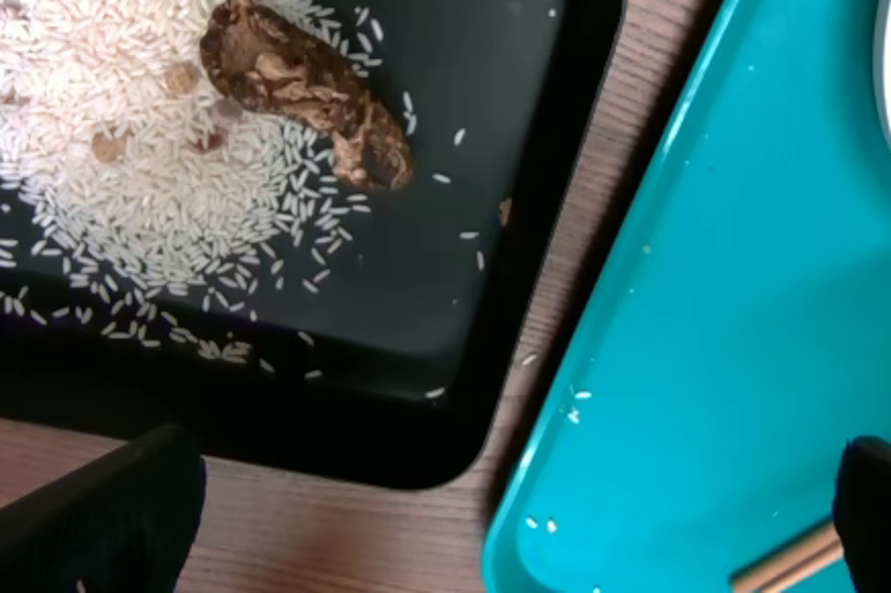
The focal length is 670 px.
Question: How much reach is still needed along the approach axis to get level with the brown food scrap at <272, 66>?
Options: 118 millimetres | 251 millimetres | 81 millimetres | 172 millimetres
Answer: 118 millimetres

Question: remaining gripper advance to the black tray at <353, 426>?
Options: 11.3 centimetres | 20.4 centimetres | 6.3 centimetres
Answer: 11.3 centimetres

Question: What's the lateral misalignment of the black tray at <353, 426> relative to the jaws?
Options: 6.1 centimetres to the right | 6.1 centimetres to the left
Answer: 6.1 centimetres to the left

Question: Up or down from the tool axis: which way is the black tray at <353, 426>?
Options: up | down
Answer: down

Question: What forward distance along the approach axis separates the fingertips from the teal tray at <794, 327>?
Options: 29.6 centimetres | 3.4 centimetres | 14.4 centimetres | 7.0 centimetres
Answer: 14.4 centimetres

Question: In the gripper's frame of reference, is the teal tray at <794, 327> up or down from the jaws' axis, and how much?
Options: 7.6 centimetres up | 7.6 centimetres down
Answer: 7.6 centimetres down

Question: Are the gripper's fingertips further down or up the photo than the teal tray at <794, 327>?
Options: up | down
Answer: down

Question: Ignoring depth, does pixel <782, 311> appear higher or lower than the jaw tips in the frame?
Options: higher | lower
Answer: higher

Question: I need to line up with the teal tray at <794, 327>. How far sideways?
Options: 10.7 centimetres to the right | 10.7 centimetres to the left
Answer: 10.7 centimetres to the right

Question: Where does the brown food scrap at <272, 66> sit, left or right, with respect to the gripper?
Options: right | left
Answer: left

